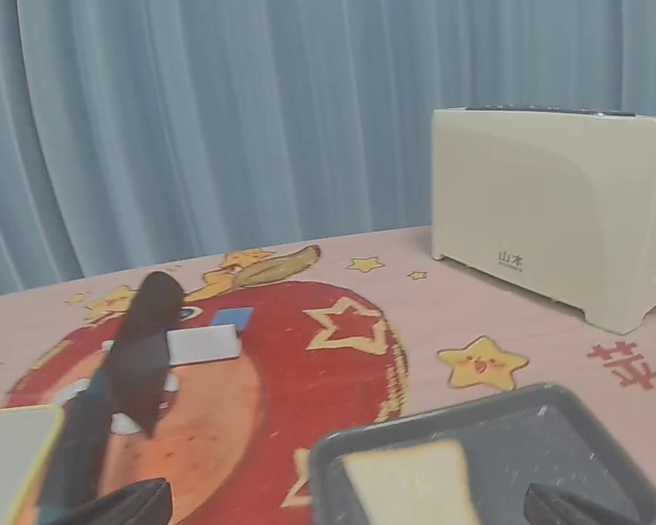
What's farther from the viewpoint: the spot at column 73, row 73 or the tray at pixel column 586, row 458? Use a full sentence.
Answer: Of the spot at column 73, row 73 and the tray at pixel column 586, row 458, the camera is farther from the spot at column 73, row 73.
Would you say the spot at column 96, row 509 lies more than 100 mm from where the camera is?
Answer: no
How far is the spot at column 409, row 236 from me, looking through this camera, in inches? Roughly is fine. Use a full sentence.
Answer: In camera coordinates, the spot at column 409, row 236 has a depth of 19 in.
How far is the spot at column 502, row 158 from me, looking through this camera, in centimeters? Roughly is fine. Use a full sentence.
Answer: The spot at column 502, row 158 has a depth from the camera of 30 cm.
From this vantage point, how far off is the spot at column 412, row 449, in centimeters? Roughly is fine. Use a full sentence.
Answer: The spot at column 412, row 449 appears at a camera distance of 18 cm.
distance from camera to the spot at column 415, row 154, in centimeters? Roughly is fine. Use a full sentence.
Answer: Relative to the camera, the spot at column 415, row 154 sits at a depth of 97 cm.
